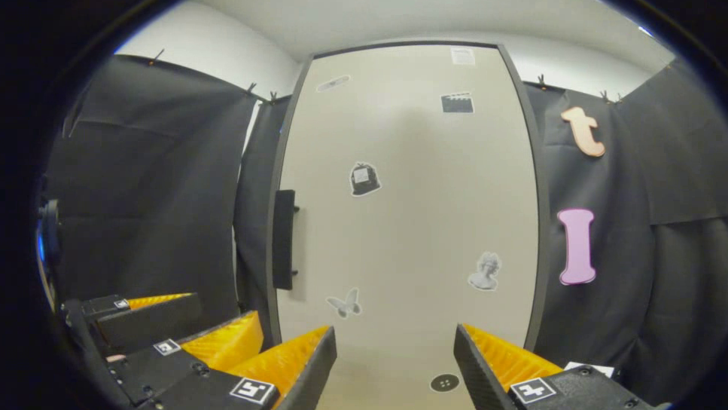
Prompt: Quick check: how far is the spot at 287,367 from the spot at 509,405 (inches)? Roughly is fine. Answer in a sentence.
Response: distance from the spot at 287,367 to the spot at 509,405 is roughly 4 in

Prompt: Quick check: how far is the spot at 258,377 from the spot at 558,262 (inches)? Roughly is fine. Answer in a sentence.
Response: distance from the spot at 258,377 to the spot at 558,262 is roughly 36 in

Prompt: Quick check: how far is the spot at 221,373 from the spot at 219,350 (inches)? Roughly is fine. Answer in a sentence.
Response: distance from the spot at 221,373 to the spot at 219,350 is roughly 1 in

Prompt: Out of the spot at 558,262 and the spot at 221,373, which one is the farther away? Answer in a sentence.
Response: Of the pair the spot at 558,262 and the spot at 221,373, the one farther out is the spot at 558,262.

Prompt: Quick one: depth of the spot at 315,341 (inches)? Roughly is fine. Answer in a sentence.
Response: From the viewpoint of this photo, the spot at 315,341 is 5 in away.

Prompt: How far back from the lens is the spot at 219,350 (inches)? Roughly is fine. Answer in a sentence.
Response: From the look of it, the spot at 219,350 is 3 in from the camera.

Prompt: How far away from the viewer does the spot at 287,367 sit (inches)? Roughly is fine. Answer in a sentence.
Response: In camera coordinates, the spot at 287,367 has a depth of 3 in.

